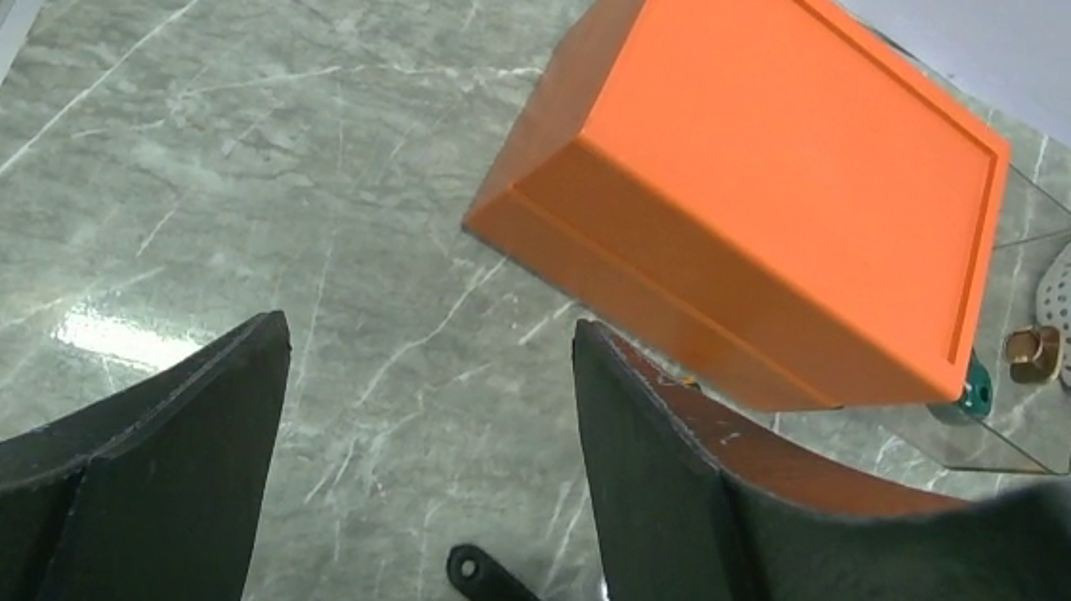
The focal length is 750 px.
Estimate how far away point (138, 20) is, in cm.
41.3
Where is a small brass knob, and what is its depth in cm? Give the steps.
Location: (1037, 346)
Opposite edges: (1033, 327), (1033, 384)
Apparent size = 384 − 327 = 57 px
Actual size ≈ 3.4 cm
Distance from the camera = focal length × actual size / apparent size = 750 × 3.4 / 57 = 44.7 cm
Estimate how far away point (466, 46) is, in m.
0.483
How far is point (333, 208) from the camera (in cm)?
42.6
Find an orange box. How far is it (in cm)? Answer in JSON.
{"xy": [726, 168], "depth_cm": 34.2}
